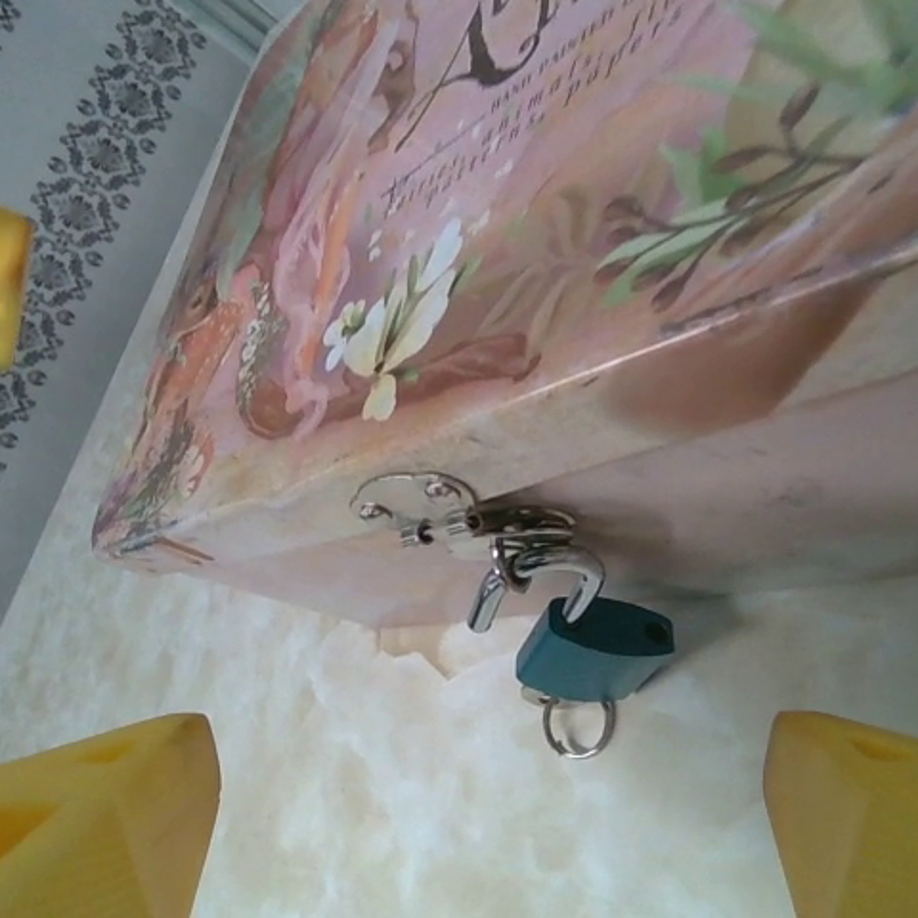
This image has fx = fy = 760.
Left/right direction to push the pink illustrated tin at <641, 194> to the metal hasp at <431, 513>: left.
Horizontally, the blue padlock at <597, 653> falls on this side of the gripper in the photo: right
the blue padlock at <597, 653> is the destination; in depth from the camera, the pink illustrated tin at <641, 194> goes farther
Considering only the image's vertical axis, the way the pink illustrated tin at <641, 194> lies from the blue padlock at <597, 653> is up.
For the pink illustrated tin at <641, 194> versus the metal hasp at <431, 513> in the camera frame, the vertical direction is up.
